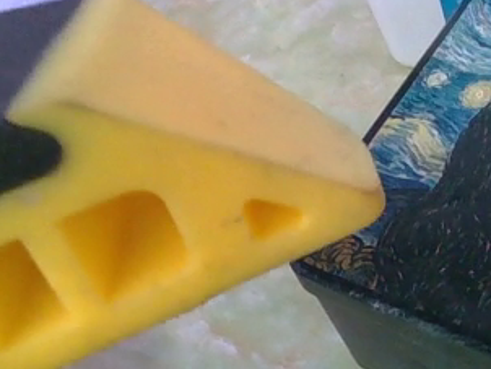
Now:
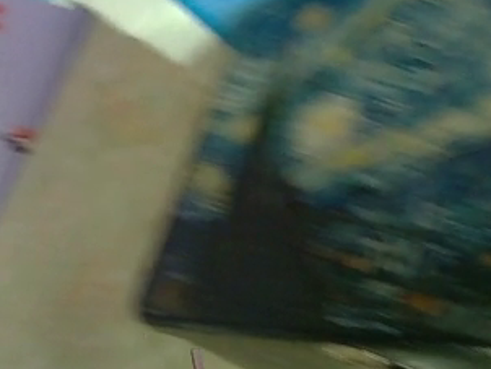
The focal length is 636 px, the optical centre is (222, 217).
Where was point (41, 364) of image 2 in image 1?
hidden
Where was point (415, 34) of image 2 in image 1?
out of view
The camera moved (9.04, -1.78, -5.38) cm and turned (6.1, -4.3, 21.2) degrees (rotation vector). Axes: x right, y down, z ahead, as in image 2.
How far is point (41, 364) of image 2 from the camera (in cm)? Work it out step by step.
Match in image 1: hidden, so can't triangulate
Depth by eye ≈ 49.5 cm
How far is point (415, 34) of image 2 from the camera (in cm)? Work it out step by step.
Match in image 1: out of view, so can't triangulate
Depth by eye ≈ 24.8 cm
